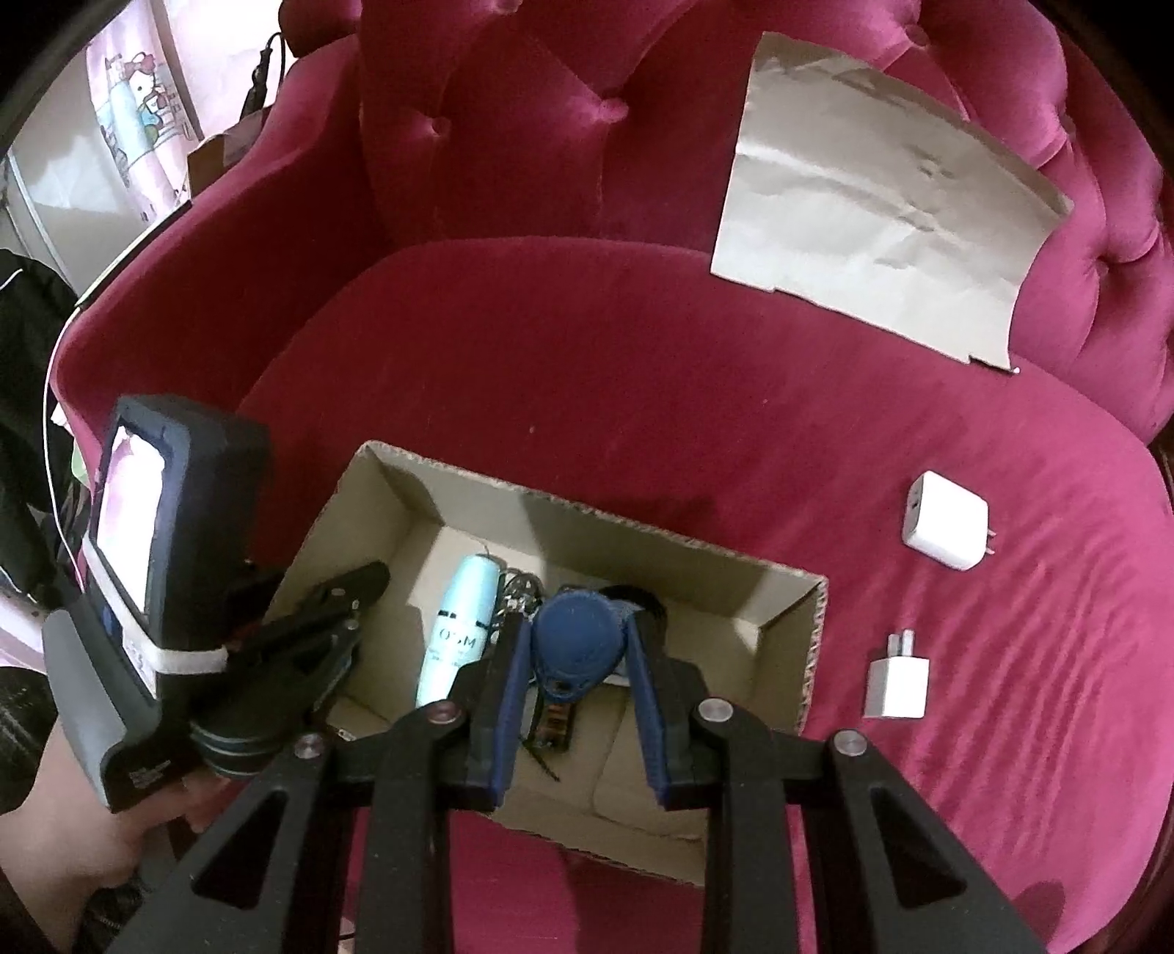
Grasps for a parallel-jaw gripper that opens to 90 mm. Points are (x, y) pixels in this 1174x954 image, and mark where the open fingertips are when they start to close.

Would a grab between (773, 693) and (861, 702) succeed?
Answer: No

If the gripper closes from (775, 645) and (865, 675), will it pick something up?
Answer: No

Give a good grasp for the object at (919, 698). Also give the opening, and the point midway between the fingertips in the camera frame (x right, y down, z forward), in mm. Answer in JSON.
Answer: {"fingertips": [[836, 675], [941, 682]], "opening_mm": 70, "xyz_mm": [159, 88, 177]}

